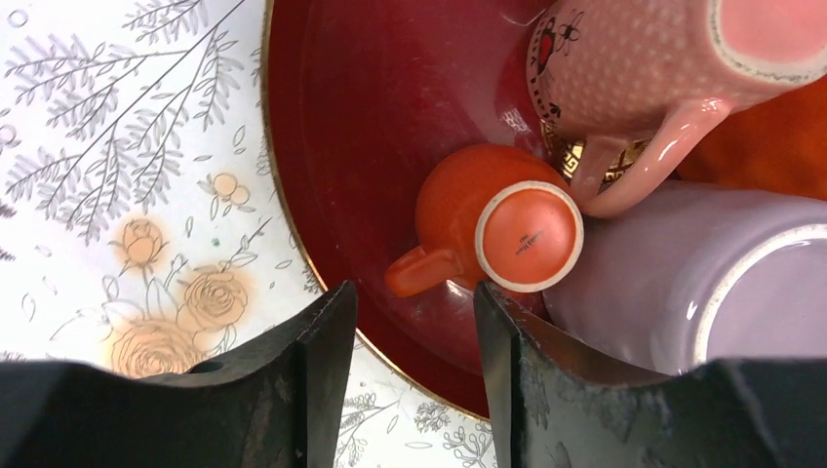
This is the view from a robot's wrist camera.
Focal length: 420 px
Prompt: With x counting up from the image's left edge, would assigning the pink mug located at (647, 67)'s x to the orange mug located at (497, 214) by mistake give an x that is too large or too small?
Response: Too large

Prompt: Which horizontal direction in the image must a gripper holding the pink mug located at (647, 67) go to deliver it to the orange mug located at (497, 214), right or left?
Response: Left

